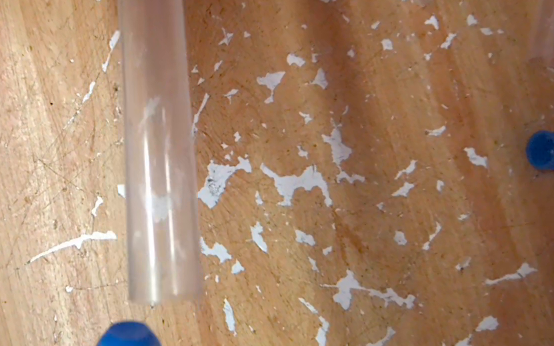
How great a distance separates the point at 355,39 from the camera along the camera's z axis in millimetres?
247

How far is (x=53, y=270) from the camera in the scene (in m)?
0.223

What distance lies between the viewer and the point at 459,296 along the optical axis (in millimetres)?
253

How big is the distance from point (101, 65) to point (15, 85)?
51mm

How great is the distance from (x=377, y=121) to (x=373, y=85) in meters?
0.017

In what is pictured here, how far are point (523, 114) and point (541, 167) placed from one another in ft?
0.080

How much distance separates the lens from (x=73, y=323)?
0.225 meters

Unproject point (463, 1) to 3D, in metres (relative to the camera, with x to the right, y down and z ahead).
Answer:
(0.085, -0.079, 0.255)

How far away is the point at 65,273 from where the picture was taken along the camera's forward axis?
0.224 meters

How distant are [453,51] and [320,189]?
0.089 m

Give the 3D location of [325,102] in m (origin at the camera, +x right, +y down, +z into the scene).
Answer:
(0.021, -0.034, 0.245)

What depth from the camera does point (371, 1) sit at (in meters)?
0.248

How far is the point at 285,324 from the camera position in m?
0.241

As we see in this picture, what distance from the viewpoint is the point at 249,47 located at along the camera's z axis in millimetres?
239

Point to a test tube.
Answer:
[159,108]

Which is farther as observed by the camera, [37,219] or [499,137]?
[499,137]

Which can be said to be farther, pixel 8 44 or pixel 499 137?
pixel 499 137

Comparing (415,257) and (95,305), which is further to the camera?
(415,257)
